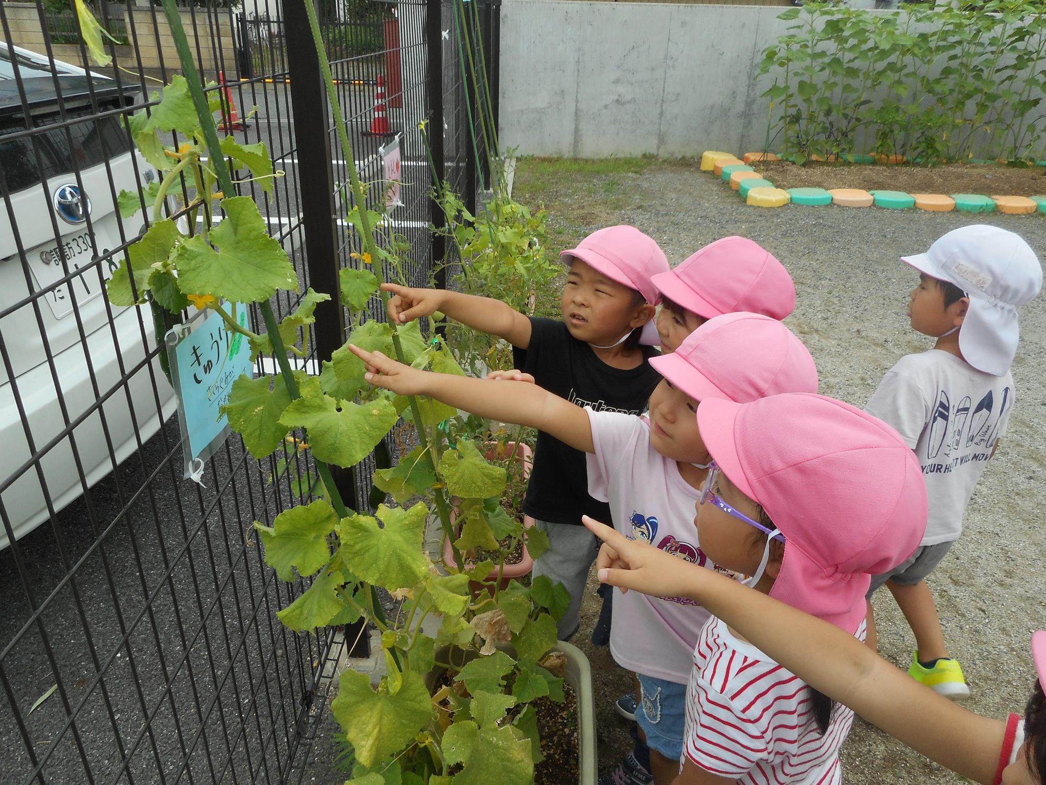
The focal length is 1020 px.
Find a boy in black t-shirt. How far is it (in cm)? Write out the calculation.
Location: (571, 373)
Opposite edges: (561, 637), (583, 238)
Apparent size = √((583 - 561)² + (637 - 238)²) = 400 px
Physical size ≈ 72.7 cm
Distance from the camera = focal length × physical size / apparent size = 1020 × 72.7 / 400 = 185.4 cm
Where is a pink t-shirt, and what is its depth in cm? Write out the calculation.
Location: (658, 524)
Opposite edges: (626, 415), (668, 679)
Apparent size = √((668 - 626)² + (679 - 415)²) = 267 px
Physical size ≈ 41.2 cm
Distance from the camera = focal length × physical size / apparent size = 1020 × 41.2 / 267 = 157.4 cm
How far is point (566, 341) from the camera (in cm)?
188.2
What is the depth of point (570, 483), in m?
1.85
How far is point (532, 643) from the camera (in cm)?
165.2
